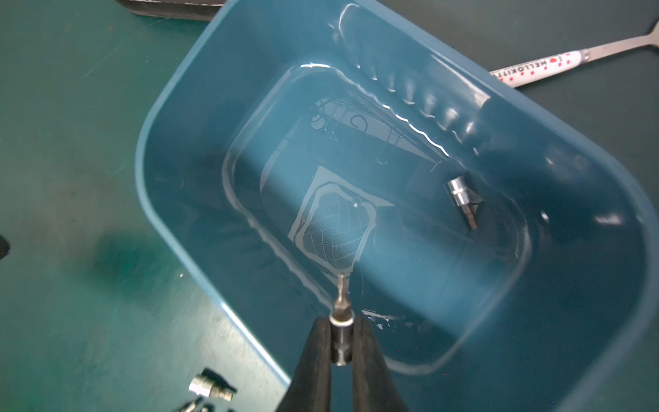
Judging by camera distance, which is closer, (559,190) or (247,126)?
(559,190)

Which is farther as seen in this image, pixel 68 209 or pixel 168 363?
pixel 68 209

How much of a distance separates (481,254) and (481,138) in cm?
7.2

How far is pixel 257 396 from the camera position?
0.615 ft

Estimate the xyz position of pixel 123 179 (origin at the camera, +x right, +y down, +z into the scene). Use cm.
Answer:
(-20.3, -2.4, 23.2)

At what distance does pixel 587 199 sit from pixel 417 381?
0.14 meters

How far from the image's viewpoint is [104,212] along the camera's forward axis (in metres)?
0.23

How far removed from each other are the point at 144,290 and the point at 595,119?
37.6 cm

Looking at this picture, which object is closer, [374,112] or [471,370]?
[471,370]

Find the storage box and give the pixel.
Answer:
(178, 185)

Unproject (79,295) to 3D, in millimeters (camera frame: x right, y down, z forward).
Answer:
(-243, 81, 232)

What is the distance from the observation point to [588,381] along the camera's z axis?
9.0 cm

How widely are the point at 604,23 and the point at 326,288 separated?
0.852ft

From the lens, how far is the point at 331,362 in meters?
0.08

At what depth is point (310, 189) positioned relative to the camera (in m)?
0.19

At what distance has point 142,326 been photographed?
214mm

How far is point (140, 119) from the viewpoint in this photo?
234 millimetres

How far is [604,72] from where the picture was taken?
0.497ft
